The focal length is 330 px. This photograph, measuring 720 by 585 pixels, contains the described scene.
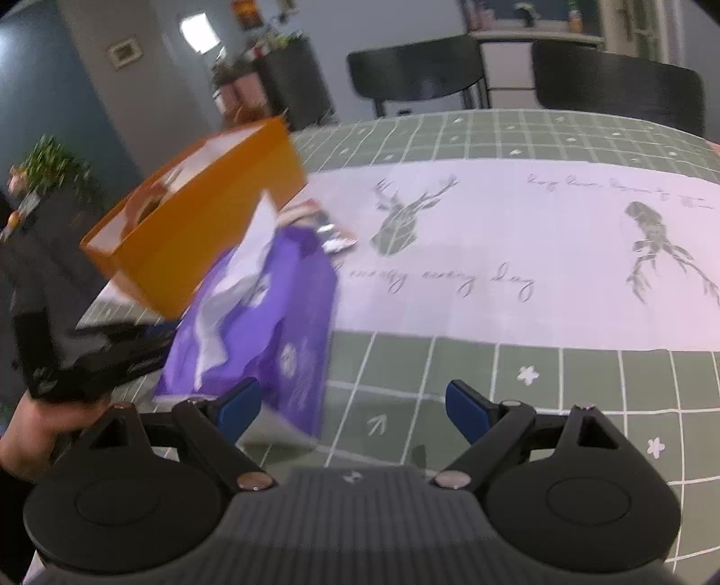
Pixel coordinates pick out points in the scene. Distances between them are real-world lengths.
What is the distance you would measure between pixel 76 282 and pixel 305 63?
2906 mm

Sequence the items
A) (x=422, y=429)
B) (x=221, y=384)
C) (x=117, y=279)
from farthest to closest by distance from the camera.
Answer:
(x=117, y=279)
(x=422, y=429)
(x=221, y=384)

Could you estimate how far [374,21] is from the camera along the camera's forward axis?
1386mm

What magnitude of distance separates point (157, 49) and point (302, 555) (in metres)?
2.977

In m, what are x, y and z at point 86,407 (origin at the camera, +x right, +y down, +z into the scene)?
(-0.224, 0.087, 0.204)

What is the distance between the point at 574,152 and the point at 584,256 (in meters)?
0.228

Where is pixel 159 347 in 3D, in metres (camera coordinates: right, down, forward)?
(-0.164, 0.037, 0.246)

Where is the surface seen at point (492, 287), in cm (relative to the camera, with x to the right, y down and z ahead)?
(11.1, -1.3, 25.8)

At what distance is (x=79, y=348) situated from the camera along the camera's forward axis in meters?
0.220

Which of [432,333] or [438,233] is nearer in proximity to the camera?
[432,333]

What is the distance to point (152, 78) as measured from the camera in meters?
1.741

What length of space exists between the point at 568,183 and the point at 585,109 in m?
0.351

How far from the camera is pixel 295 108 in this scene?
2782 mm

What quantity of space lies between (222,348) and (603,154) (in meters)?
0.509

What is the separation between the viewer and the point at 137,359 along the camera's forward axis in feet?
0.734

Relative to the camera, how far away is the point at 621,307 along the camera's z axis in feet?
0.667

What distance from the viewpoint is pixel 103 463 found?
0.158 feet

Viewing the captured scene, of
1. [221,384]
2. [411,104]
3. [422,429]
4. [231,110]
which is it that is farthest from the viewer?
[231,110]

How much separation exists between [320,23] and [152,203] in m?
1.882

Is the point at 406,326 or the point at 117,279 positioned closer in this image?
the point at 406,326

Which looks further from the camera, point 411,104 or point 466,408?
point 411,104

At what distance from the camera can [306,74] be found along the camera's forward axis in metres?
2.831

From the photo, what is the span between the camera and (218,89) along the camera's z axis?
2.352 meters
